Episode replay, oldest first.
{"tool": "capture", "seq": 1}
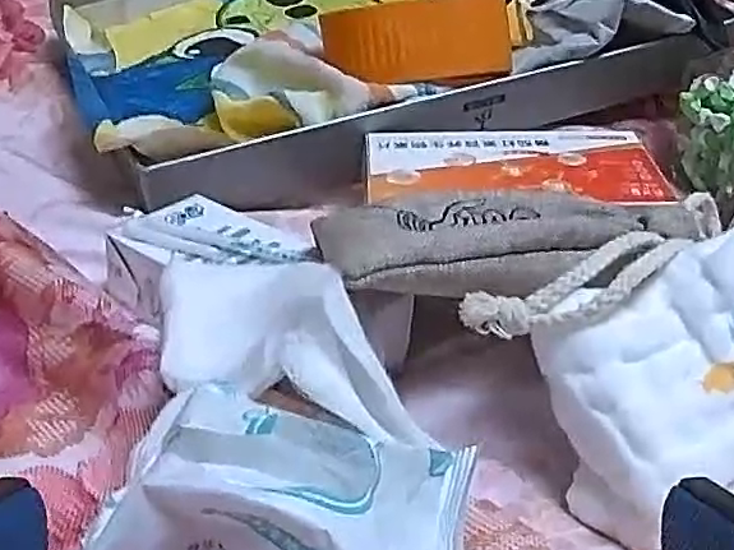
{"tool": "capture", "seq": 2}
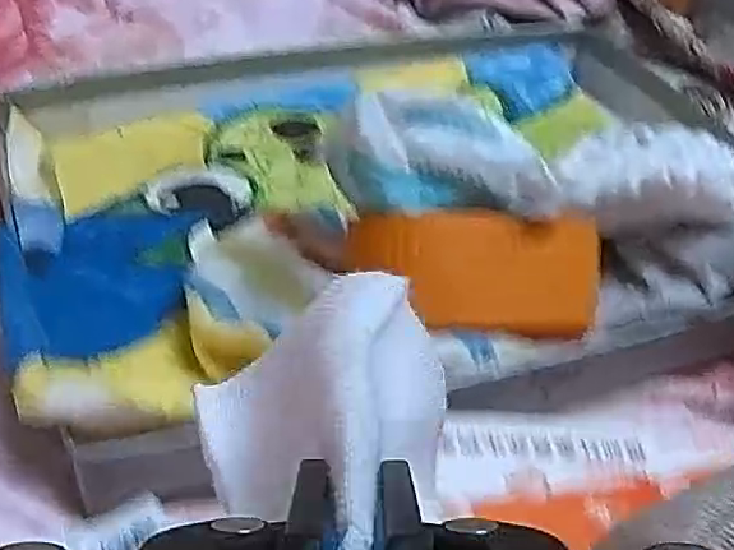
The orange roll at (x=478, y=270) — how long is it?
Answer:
about 0.095 m
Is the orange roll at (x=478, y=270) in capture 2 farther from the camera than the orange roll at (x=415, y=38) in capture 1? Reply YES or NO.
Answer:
NO
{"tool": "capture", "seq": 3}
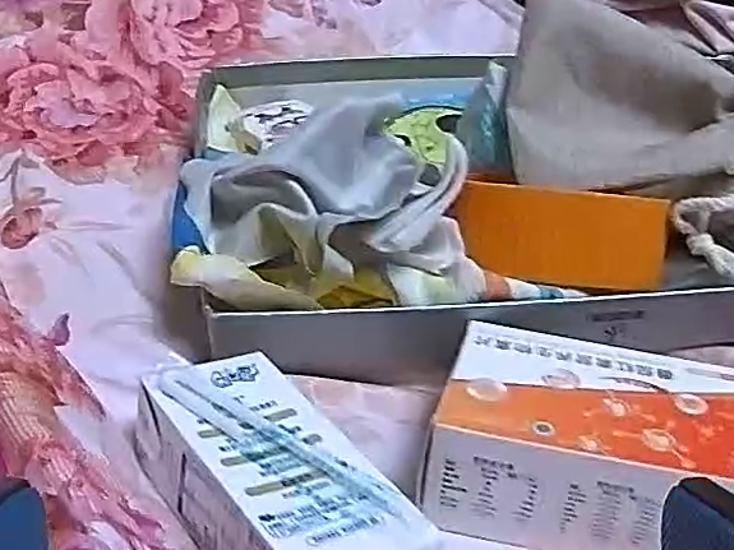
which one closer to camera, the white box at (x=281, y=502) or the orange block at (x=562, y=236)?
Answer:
the white box
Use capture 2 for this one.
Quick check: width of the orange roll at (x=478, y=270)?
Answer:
about 0.041 m
